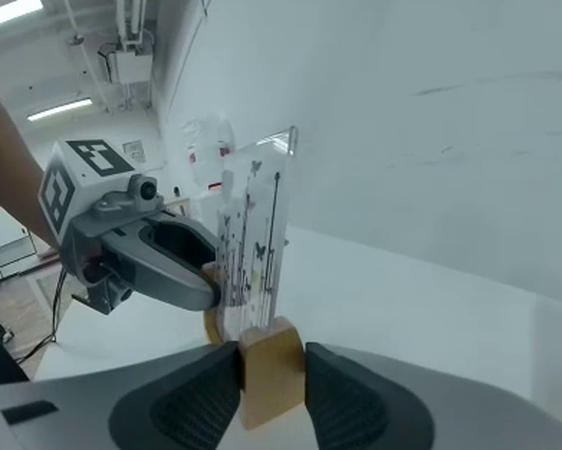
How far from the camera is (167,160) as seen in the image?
4531 mm

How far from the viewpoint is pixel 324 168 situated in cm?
74.9

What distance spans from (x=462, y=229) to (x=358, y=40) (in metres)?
0.550

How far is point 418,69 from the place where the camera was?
39.3 cm

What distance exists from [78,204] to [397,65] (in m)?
0.648

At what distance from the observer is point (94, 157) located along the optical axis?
157 millimetres

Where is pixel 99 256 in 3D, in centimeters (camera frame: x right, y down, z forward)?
(-15.0, 2.5, 14.6)

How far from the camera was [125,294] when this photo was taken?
182 millimetres

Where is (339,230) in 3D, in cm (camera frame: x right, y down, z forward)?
(21.3, 2.0, 76.9)

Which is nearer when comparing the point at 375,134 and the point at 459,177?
the point at 459,177

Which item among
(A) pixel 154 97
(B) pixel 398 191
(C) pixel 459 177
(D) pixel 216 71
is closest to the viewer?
(C) pixel 459 177

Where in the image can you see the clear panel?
[249,235]

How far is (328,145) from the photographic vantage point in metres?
0.701

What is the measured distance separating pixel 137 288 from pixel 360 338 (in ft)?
0.740

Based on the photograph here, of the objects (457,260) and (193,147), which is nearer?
(457,260)

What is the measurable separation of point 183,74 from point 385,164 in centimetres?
229.0

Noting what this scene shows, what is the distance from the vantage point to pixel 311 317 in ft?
0.869

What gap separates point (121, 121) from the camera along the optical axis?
404.0cm
